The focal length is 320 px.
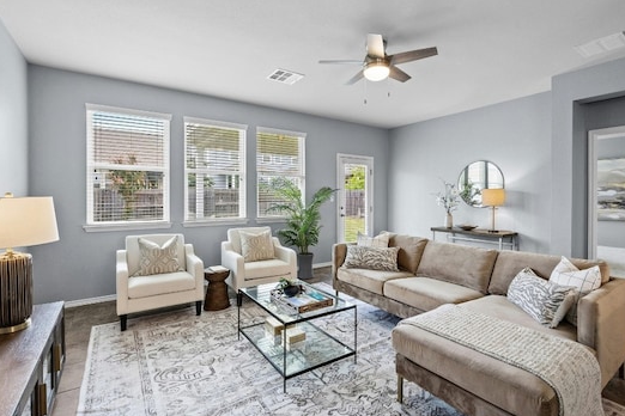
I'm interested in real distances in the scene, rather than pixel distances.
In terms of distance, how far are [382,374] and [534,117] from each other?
432 centimetres

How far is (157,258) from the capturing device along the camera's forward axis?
3.74 m

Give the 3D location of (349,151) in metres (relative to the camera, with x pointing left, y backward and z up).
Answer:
(-0.74, -6.32, 1.13)

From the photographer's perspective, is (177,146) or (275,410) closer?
(275,410)

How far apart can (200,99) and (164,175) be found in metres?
1.21

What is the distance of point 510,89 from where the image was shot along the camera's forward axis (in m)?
4.29

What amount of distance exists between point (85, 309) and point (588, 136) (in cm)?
647

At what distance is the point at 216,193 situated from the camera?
496cm

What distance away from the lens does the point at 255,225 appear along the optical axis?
529 centimetres

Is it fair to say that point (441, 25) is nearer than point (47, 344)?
No

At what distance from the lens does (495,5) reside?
238 cm

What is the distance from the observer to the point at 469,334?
6.16ft

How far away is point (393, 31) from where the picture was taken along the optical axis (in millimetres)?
2796

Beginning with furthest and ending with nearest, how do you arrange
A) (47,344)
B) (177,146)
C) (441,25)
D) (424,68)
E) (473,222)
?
(473,222) > (177,146) > (424,68) > (441,25) > (47,344)

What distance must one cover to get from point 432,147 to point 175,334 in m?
5.13

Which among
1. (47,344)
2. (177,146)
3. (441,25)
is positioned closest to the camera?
(47,344)

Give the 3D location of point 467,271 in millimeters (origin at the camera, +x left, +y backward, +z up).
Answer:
(-1481, -3032, -605)

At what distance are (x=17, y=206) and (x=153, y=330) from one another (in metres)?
1.87

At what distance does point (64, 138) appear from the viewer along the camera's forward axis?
3990 mm

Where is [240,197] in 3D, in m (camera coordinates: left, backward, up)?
(1.12, -5.16, 0.17)

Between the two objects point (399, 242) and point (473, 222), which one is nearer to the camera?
point (399, 242)

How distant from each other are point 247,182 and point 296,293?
2696 millimetres

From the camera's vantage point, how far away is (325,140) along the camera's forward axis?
236 inches
